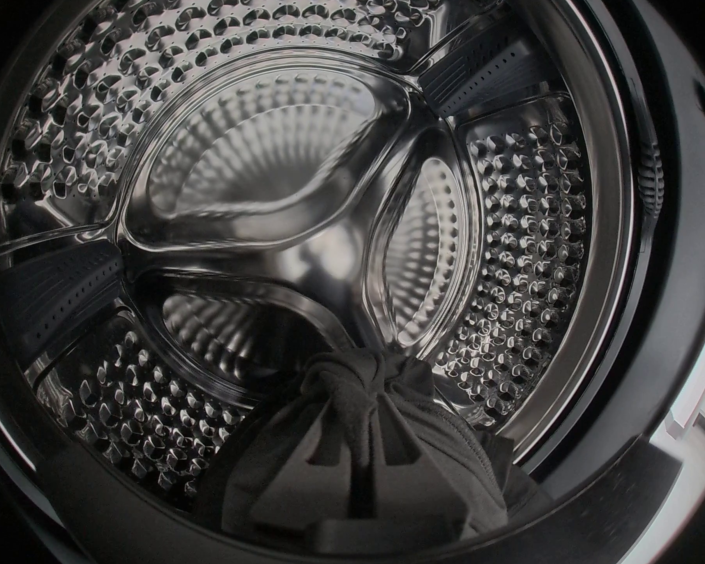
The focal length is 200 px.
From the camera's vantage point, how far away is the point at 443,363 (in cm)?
30.8

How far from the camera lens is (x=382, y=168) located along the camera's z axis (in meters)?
0.21

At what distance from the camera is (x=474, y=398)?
0.24 meters

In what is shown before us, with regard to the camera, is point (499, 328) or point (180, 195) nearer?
point (180, 195)

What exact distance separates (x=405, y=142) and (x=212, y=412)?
434mm

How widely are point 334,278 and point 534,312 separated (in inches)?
10.32

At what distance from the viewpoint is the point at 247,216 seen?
0.18 meters

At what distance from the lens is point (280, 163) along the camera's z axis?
0.627 ft

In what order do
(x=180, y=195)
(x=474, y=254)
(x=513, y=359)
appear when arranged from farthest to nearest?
1. (x=474, y=254)
2. (x=513, y=359)
3. (x=180, y=195)

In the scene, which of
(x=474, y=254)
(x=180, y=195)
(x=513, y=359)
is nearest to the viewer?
(x=180, y=195)

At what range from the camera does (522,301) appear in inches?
8.90

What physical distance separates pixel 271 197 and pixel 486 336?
13.42 inches

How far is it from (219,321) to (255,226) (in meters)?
0.14

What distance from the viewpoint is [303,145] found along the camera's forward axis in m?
0.20

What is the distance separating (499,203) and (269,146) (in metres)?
0.31

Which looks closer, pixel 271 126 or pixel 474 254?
pixel 271 126

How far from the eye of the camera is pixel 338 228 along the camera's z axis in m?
0.20

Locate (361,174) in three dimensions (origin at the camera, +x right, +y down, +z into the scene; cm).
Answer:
(1.0, -11.5, 20.2)

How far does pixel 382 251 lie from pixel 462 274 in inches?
7.19

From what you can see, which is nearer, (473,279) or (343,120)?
(343,120)

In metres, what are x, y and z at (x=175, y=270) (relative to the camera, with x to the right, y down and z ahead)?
(-0.198, -0.013, 0.183)

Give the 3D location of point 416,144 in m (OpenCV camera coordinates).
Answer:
(0.082, -0.178, 0.224)

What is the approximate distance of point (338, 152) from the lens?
7.81 inches
